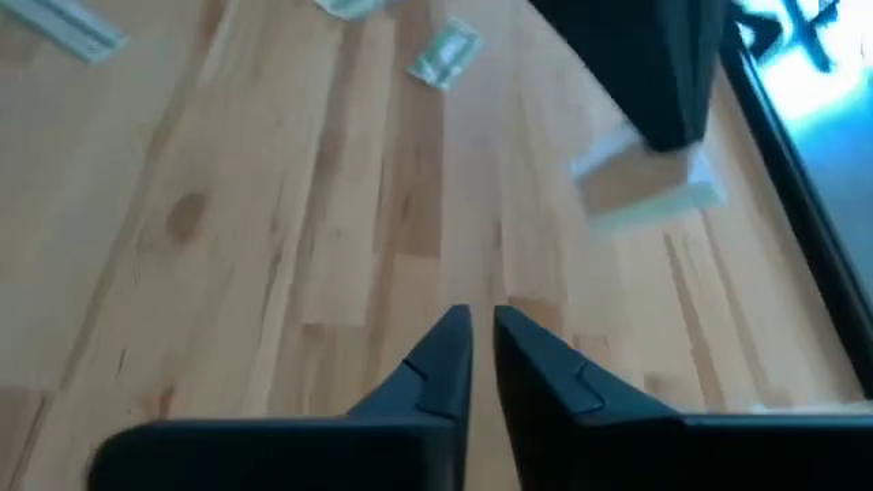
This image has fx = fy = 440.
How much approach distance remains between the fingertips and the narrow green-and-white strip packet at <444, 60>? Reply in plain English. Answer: The gripper's remaining advance to be level with the narrow green-and-white strip packet at <444, 60> is 31.2 centimetres.
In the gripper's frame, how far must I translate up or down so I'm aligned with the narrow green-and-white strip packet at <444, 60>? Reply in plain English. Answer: The gripper's vertical error to the narrow green-and-white strip packet at <444, 60>, expressed in its own frame, is 7.2 centimetres up.
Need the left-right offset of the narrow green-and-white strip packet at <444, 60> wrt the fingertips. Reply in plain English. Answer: Laterally, the narrow green-and-white strip packet at <444, 60> lies away from the gripper tips by 1.2 centimetres left.
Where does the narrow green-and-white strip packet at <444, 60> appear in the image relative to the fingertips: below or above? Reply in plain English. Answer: The narrow green-and-white strip packet at <444, 60> appears above the fingertips in the image.
